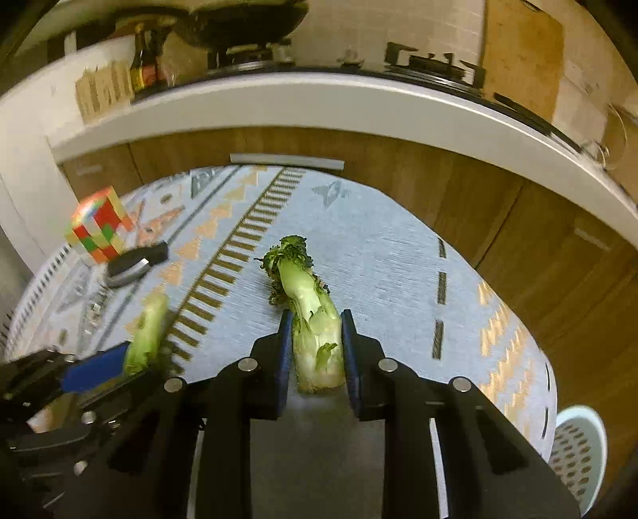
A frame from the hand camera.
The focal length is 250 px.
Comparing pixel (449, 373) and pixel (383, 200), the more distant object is pixel (383, 200).
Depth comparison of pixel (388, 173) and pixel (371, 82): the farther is pixel (388, 173).
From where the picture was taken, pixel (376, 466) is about 9.0 cm away.
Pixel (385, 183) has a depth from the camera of 27.1 cm.
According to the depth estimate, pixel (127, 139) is 26.9 cm from the camera.
